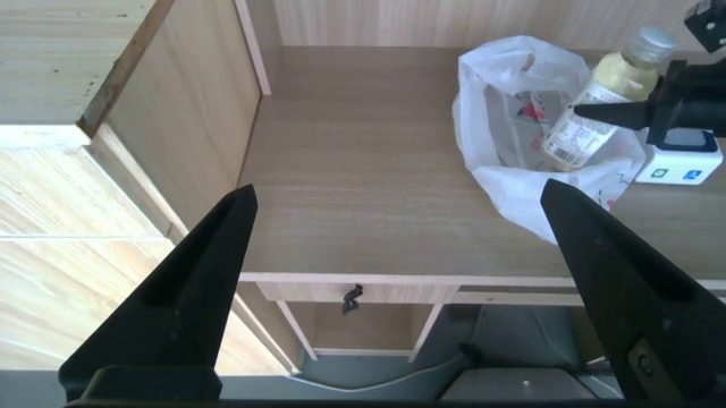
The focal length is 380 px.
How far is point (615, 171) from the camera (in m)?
0.455
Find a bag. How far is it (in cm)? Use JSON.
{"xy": [523, 77], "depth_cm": 56.7}
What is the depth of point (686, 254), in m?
0.482
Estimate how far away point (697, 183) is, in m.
0.532
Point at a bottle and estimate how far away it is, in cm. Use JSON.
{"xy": [624, 79], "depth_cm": 40.9}
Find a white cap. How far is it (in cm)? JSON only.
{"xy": [651, 45], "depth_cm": 38.2}
